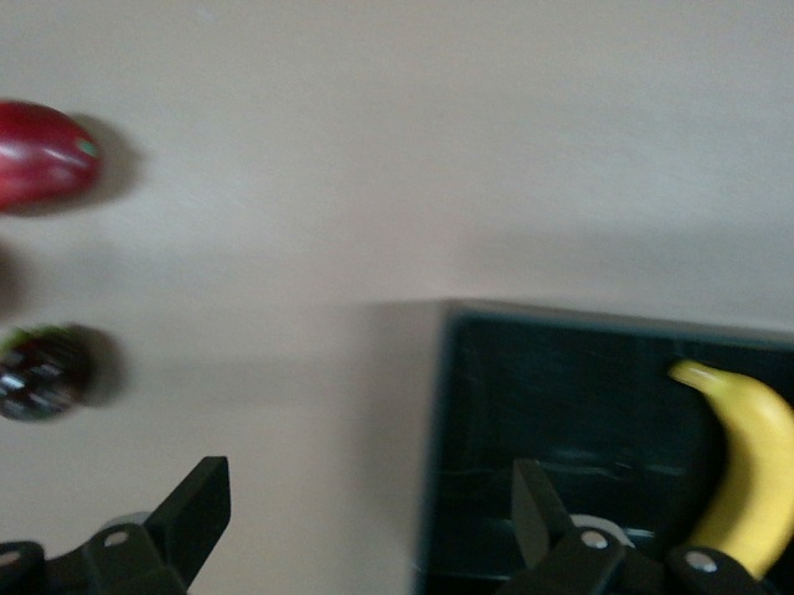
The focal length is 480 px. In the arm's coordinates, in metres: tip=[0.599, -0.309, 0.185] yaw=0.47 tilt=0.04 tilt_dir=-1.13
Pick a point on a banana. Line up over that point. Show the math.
Banana: at (748, 520)
Spot straight below the gripper: (387, 353)
Offset right in the picture: about 0.249 m
Offset up in the picture: about -0.117 m
Picture right, in the arm's axes = (cos(yaw), sin(yaw)) = (cos(0.47), sin(0.47)) = (0.892, 0.453)
Picture up, in the arm's axes = (-sin(yaw), cos(yaw)) = (-0.453, 0.892)
Move = offset right * picture right + offset up * picture up = 0.249 * (0.892, 0.453) + (-0.117) * (-0.453, 0.892) = (0.275, 0.008) m
New position = tip + move = (0.599, -0.309) + (0.275, 0.008) = (0.874, -0.301) m
Length of the move = sqrt(0.275^2 + 0.008^2) = 0.275 m
Lined up already (within 0.02 m)? 0.275 >= 0.02, so no
